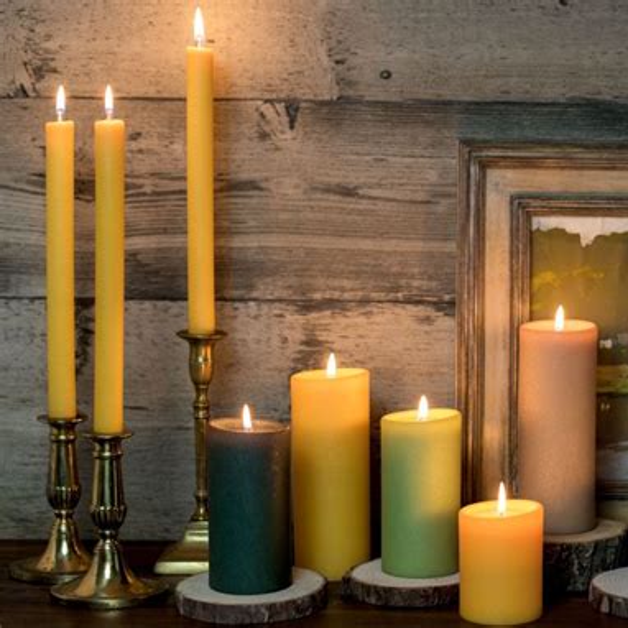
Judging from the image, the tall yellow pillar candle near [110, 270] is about one foot long.
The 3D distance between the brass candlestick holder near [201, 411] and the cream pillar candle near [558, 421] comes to one foot.
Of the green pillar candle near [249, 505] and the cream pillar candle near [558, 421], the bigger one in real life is the cream pillar candle.
